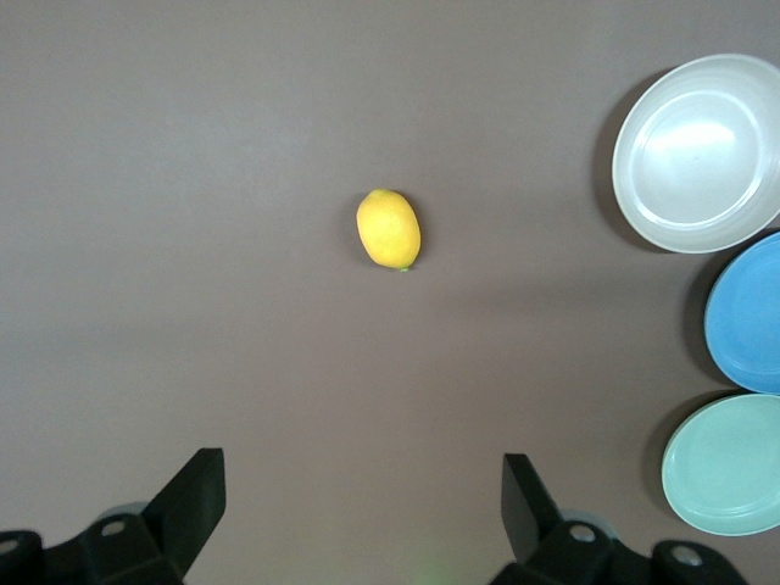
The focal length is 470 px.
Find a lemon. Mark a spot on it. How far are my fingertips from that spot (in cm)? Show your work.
Where the fingertips would meet: at (364, 476), depth: about 16.4 cm
Lemon: at (388, 228), depth: about 48.1 cm
Forward = object depth - fingertip depth = 48.1 - 16.4 = 31.7 cm
Right of the fingertips: about 0.5 cm
Down from the fingertips: about -13.3 cm
Straight-line distance = sqrt(forward^2 + right^2 + down^2) = sqrt(31.7^2 + 0.5^2 + (-13.3)^2) = 34.4 cm
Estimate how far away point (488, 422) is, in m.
0.593
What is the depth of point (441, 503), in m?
0.623
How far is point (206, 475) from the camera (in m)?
0.135
